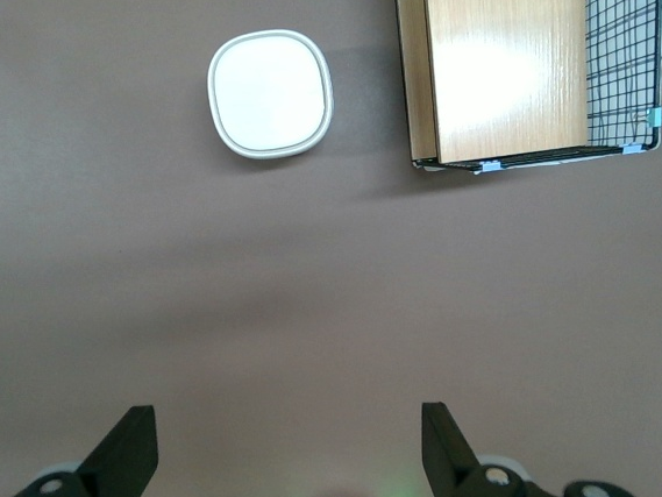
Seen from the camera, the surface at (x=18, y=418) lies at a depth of 27.5in.
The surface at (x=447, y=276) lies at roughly 26.2in from the camera.
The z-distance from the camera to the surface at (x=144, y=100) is 24.0in.
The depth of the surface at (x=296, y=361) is 27.1in.
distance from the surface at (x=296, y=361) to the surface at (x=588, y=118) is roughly 19.6in
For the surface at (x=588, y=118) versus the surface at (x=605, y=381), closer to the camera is the surface at (x=588, y=118).
